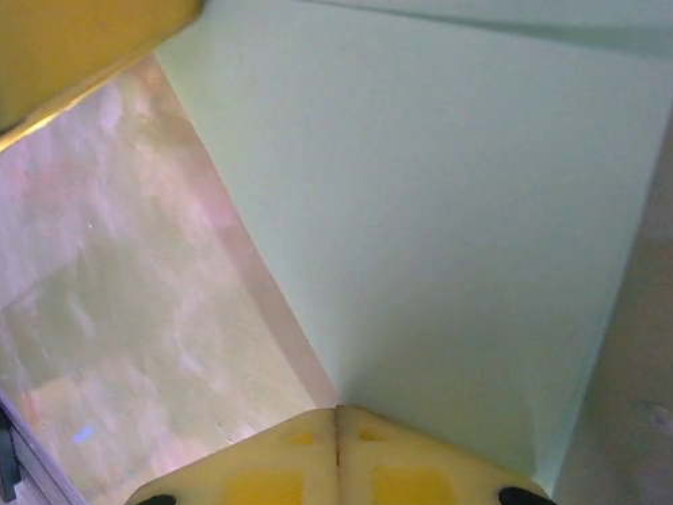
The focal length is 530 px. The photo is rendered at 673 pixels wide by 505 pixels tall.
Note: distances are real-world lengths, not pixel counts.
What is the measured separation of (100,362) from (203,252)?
0.085 metres

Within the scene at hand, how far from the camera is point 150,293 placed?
13.2cm

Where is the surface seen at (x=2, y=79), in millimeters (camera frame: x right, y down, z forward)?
(-41, -21, 63)

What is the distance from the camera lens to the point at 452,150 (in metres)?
0.066

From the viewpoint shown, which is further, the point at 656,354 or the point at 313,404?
the point at 313,404

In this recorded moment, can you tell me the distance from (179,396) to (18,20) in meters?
0.101

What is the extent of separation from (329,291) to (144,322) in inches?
2.86

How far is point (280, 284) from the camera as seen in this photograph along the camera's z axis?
9.7cm

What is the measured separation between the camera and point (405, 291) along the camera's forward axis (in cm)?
7.8

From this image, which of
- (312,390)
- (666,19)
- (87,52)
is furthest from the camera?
(312,390)

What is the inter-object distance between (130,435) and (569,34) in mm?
170

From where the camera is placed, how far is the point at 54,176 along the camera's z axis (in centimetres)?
15.1

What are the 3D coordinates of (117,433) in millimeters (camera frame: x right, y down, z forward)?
(-75, 62, 181)

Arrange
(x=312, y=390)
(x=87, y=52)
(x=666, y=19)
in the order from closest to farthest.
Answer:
(x=666, y=19)
(x=87, y=52)
(x=312, y=390)

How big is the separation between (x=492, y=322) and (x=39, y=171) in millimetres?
145

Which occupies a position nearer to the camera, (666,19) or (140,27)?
(666,19)

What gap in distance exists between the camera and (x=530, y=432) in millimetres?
71

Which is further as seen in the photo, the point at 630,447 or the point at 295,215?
the point at 295,215

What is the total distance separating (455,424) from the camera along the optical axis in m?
0.080

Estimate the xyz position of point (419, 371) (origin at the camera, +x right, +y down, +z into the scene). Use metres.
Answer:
(0.012, 0.018, 0.081)

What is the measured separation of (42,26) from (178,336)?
3.19 inches

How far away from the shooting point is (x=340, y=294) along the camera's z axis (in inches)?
3.43

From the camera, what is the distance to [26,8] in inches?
2.47
